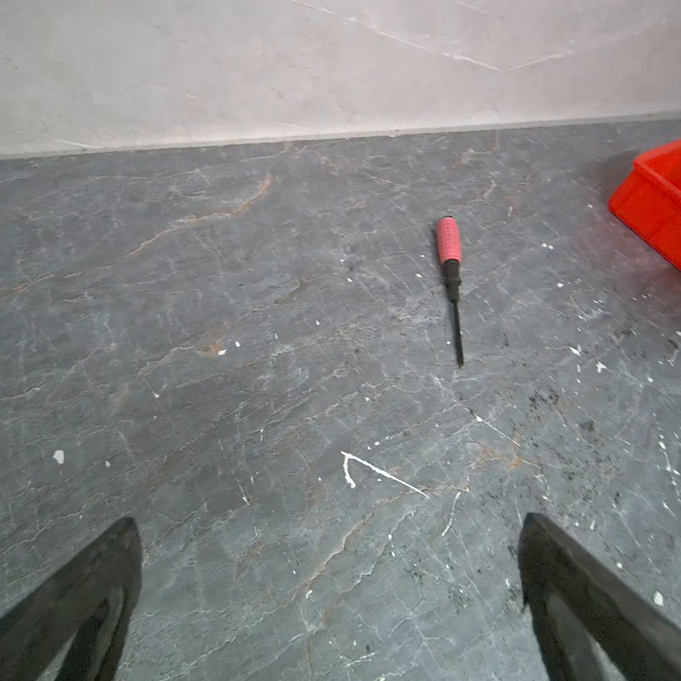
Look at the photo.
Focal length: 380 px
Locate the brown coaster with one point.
There isn't a brown coaster in this view.
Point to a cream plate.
I'd need a view that shows the cream plate, and this one doesn't.
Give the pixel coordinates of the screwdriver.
(452,282)
